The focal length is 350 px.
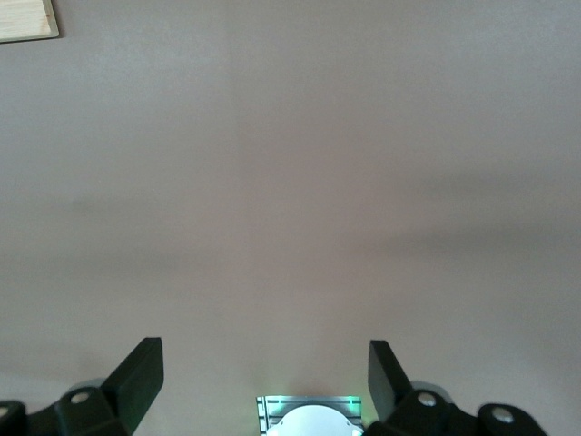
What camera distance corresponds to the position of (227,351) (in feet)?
2.067

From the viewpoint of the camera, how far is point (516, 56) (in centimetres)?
45.1

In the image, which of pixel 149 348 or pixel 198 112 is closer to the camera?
pixel 149 348

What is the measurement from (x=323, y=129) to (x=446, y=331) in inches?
15.52

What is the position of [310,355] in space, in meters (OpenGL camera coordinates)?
(0.031, -0.241, -0.621)

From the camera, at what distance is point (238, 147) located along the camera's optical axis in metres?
0.510

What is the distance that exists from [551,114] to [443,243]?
0.739 feet

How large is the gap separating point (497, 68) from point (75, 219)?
2.163 ft

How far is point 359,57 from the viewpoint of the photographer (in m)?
0.462

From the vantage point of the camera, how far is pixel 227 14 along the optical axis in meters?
0.455

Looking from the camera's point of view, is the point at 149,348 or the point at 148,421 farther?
the point at 148,421

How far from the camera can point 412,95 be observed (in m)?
0.474

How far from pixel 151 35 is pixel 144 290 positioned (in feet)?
1.297

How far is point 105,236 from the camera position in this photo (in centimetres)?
57.0

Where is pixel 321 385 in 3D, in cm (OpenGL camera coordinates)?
(5.3, -30.5, -64.1)

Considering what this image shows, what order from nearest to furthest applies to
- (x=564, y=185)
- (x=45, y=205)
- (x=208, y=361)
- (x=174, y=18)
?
(x=174, y=18)
(x=564, y=185)
(x=45, y=205)
(x=208, y=361)

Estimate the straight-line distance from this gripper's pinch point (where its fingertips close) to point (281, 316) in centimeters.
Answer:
44.8

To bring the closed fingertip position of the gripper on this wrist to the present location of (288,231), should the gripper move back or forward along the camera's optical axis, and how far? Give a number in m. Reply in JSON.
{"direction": "forward", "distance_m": 0.384}

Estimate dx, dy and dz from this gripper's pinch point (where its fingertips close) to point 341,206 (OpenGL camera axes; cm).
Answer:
(8.4, 7.9, -36.6)

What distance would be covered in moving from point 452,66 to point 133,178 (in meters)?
0.481

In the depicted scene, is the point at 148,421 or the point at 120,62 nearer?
the point at 120,62

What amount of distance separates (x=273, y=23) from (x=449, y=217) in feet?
1.214

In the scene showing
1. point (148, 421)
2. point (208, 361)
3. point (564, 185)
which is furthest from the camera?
point (148, 421)

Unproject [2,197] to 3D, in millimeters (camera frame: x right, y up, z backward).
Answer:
(-467, 35, -559)

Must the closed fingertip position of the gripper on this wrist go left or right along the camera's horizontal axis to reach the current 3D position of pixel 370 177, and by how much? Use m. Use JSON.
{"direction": "right", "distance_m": 0.125}

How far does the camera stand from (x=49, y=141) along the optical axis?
525 mm

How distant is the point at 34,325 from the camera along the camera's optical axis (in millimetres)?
637
